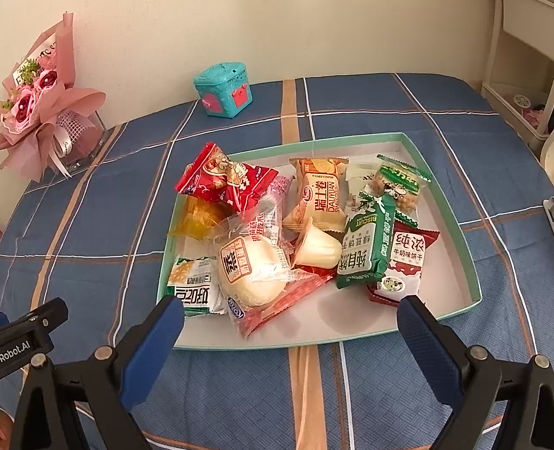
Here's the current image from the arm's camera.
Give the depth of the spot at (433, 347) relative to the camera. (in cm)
The camera is 6.9 cm from the spot at (433, 347).
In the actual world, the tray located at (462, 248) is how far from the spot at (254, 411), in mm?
My estimate is 244 mm.
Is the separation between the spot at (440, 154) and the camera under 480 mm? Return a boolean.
True
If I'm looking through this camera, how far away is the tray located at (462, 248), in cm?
20.7 cm or so.
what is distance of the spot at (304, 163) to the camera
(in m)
It's roughly 0.284 m from the lens.
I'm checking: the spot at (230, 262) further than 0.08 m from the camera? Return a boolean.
True
